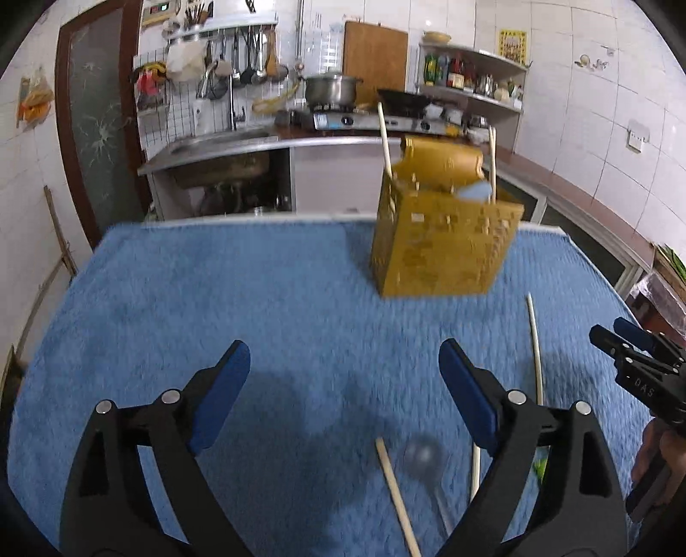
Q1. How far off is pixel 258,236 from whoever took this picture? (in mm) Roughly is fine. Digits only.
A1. 380

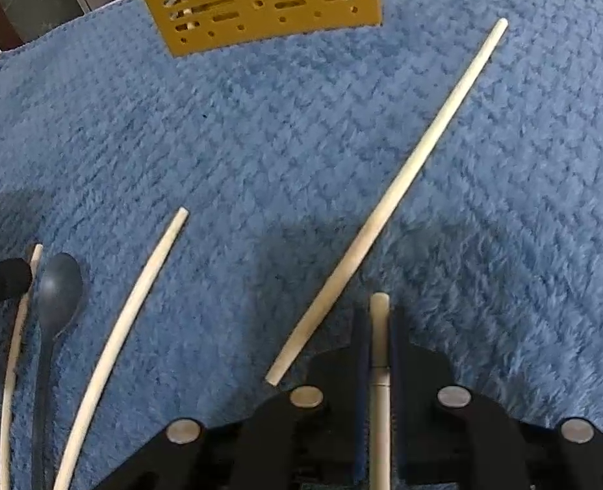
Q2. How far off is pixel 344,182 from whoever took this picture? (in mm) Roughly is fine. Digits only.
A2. 159

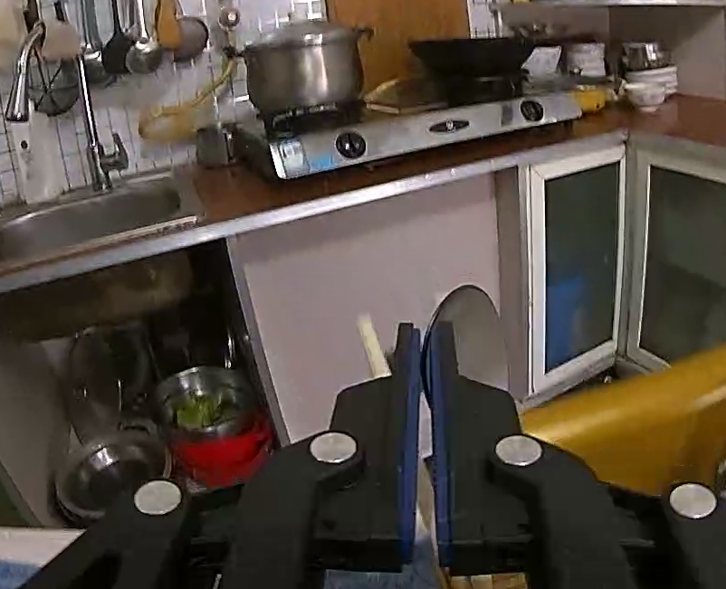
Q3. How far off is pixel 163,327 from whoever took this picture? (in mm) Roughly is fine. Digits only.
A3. 1367

